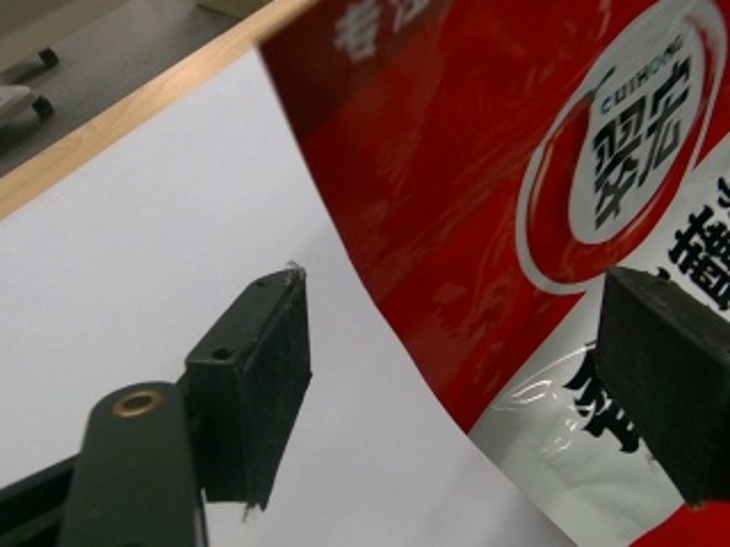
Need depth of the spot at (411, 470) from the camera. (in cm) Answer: ~19.0 cm.
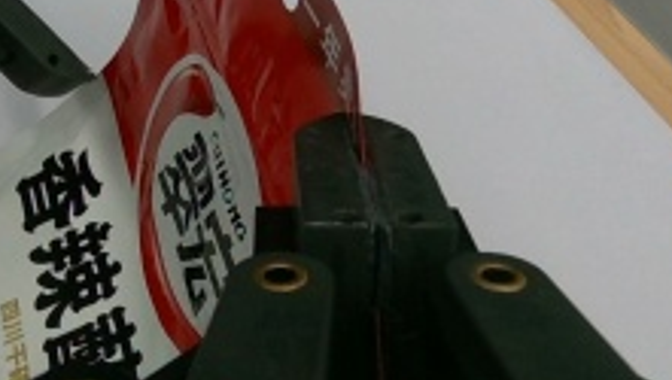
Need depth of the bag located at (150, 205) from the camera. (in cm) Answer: ~17.7 cm.
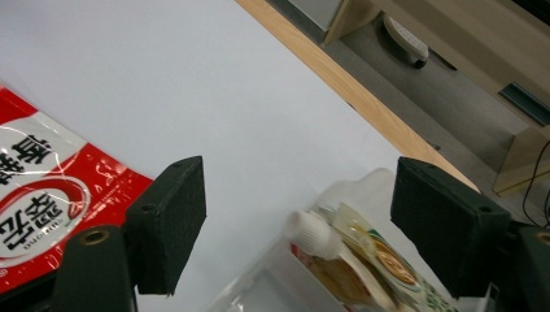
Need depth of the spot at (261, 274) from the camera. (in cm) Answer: ~26.5 cm.
